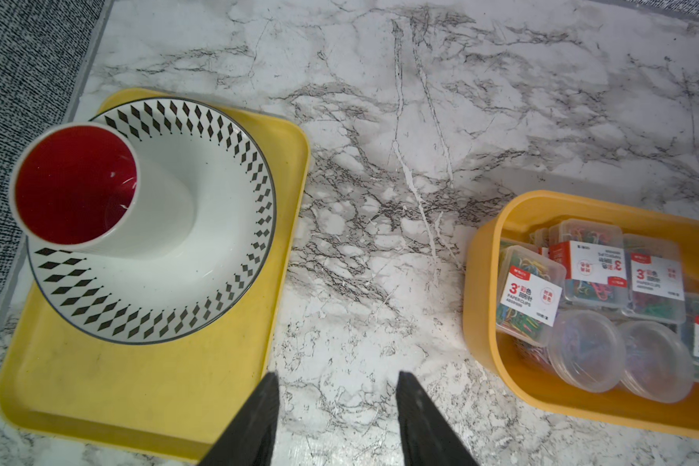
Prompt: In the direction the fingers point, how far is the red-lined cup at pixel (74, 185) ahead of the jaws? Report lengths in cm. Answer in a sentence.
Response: Looking down the gripper's axis, the fingertips are behind the red-lined cup at pixel (74, 185) by 13.1 centimetres.

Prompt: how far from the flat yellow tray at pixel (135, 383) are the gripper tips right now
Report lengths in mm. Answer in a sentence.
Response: The distance separating the flat yellow tray at pixel (135, 383) from the fingertips is 235 millimetres.

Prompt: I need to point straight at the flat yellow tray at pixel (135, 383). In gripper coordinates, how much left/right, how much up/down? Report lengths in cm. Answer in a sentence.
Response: In the tool frame, pointing the fingers straight at the flat yellow tray at pixel (135, 383) calls for a shift of 17.7 centimetres left and 12.5 centimetres down.

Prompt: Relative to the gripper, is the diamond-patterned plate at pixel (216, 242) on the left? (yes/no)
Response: Yes

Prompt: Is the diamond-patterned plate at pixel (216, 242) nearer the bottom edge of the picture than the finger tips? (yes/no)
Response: No.

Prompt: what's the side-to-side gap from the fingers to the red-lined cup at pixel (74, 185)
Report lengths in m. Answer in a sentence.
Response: The left/right displacement of the red-lined cup at pixel (74, 185) relative to the tool tip is 0.198 metres left.

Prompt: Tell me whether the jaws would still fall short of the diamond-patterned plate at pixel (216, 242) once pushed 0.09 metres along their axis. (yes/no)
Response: Yes

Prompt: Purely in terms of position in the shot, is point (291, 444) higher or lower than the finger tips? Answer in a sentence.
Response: Point (291, 444) is lower in the shot.

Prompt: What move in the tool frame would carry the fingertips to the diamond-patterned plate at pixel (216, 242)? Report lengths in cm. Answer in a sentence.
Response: Measured from the fingertips in the gripper frame, the diamond-patterned plate at pixel (216, 242) lies 11.2 centimetres left, 2.7 centimetres down and 15.6 centimetres forward.

